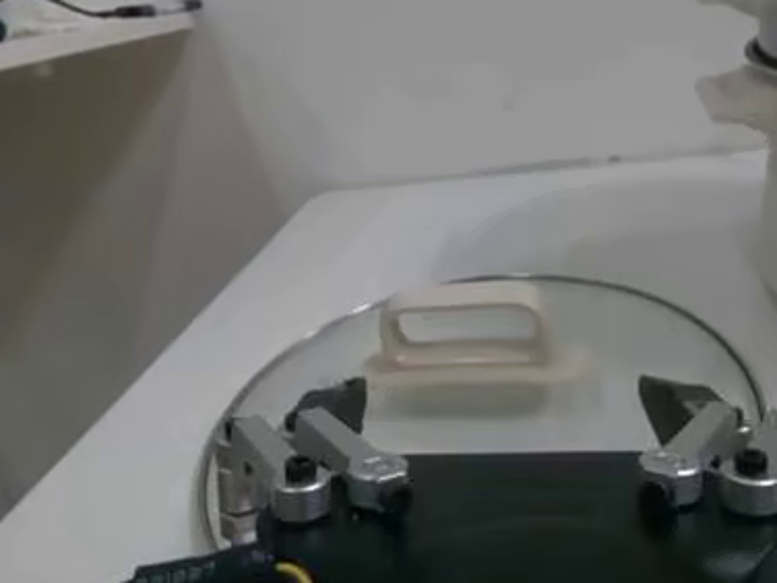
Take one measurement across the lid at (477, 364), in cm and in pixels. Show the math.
Physical size ≈ 27.5 cm
Edge pixels: (268, 367), (740, 361)
Size in pixels = sqrt((740 - 268)^2 + (367 - 361)^2) = 472 px
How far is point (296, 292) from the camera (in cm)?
51.9
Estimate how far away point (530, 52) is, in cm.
68.0
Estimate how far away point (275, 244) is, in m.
0.620
